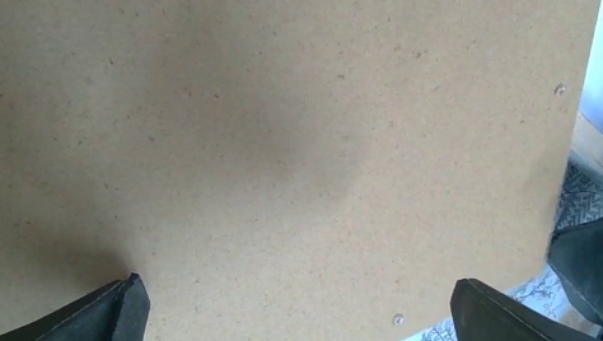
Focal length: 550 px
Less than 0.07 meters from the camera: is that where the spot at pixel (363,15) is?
No.
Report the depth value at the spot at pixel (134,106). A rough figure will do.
13 centimeters.
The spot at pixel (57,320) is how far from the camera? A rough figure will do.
11 centimeters.
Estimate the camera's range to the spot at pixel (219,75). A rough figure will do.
14 centimeters.
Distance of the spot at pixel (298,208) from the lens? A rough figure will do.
17 centimeters.
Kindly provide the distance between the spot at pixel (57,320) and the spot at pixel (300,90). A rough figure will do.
9 centimeters.
